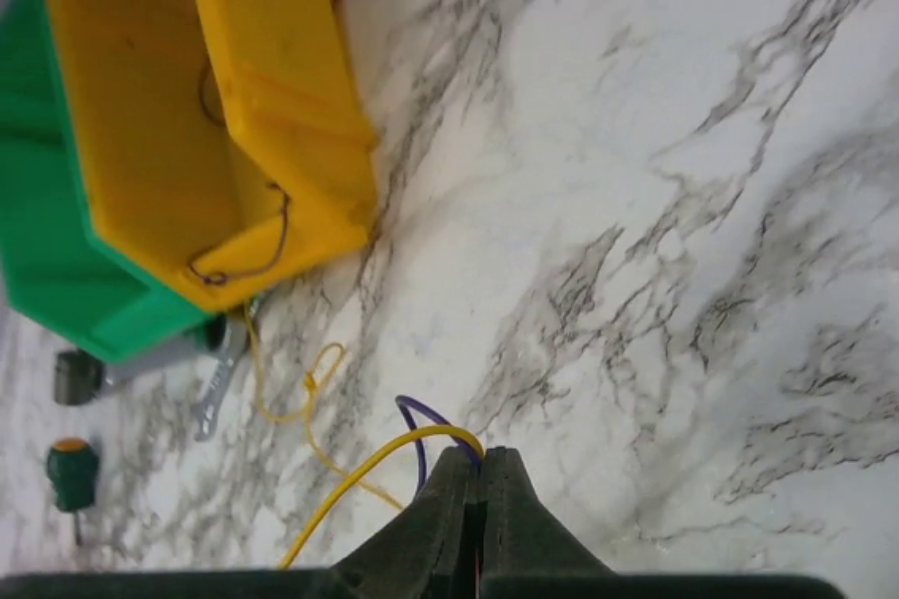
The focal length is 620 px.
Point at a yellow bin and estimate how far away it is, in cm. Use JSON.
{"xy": [230, 186], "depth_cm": 34.9}
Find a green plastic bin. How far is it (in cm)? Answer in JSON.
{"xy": [68, 281], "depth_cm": 38.2}
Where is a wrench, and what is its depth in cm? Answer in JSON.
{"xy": [233, 344], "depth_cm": 36.2}
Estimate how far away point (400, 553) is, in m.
0.08
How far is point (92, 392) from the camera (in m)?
0.51
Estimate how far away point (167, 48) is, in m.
0.34
